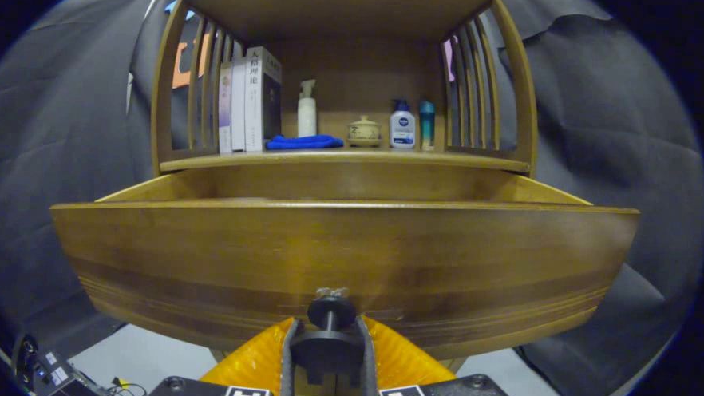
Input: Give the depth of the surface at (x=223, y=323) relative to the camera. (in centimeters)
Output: Approx. 13.6 cm
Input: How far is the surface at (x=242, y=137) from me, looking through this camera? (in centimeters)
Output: Approx. 47.7 cm
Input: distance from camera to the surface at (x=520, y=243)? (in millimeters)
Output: Approx. 126 mm
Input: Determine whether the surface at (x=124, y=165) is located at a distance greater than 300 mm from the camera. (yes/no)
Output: Yes
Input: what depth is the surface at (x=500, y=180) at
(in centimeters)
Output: Approx. 33.1 cm
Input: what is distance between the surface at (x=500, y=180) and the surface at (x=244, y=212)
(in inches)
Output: Approx. 13.7 in
